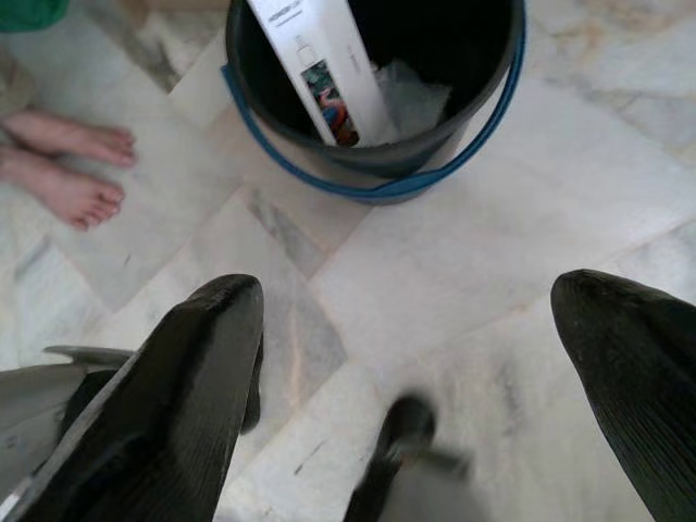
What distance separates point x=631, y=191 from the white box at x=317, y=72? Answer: ~0.474 meters.
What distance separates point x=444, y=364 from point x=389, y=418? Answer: ~0.107 meters.
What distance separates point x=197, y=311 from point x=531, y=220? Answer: ~0.640 meters.
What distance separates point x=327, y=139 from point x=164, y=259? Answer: ~0.349 meters.
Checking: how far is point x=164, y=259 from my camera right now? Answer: ~0.732 meters.
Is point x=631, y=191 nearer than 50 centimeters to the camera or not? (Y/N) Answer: N.
